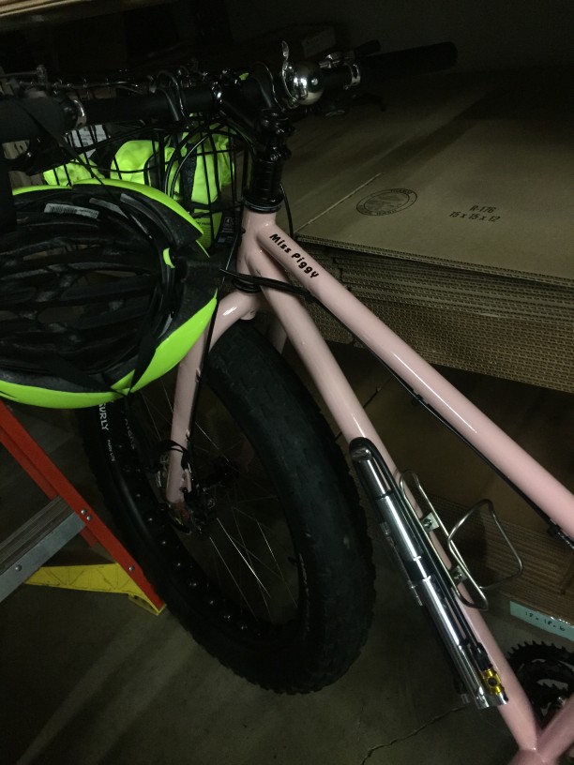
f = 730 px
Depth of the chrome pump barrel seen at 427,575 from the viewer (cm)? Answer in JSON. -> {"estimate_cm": 75.1}
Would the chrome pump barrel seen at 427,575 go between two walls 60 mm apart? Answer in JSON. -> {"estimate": true}
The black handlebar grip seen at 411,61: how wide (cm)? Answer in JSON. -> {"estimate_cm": 2.8}
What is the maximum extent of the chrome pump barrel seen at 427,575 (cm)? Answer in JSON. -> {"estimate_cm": 30.8}
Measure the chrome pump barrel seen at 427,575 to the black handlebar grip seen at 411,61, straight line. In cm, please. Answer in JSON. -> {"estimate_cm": 55.4}
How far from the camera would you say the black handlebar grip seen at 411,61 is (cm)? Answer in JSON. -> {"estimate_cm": 80.9}
